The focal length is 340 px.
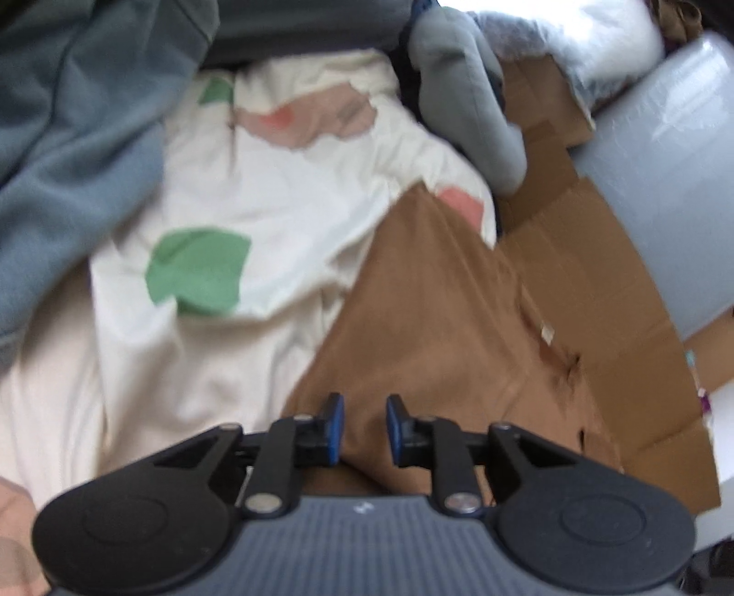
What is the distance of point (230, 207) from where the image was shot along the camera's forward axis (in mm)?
172

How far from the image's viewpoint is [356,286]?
8.11 inches

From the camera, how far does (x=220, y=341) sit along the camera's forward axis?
0.140 meters

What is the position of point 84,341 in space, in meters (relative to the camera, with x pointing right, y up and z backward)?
(-0.104, -0.008, -0.095)

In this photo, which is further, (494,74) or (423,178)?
(494,74)

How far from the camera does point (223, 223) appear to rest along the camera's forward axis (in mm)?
164

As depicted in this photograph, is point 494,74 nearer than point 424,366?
No

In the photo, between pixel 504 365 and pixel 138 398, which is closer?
pixel 138 398

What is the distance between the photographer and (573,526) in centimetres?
4.6

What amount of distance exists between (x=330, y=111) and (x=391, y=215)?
12.9 centimetres

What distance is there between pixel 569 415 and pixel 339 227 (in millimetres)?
369

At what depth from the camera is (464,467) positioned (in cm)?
7.4

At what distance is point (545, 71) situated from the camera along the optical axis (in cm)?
40.2

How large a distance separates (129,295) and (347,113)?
264mm

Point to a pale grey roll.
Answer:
(678, 183)

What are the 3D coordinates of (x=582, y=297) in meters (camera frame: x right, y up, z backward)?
(0.399, 0.044, -0.520)

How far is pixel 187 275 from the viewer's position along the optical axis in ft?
0.459

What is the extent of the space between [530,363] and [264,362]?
0.970ft

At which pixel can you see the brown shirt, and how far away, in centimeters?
(436, 321), 24.2 centimeters
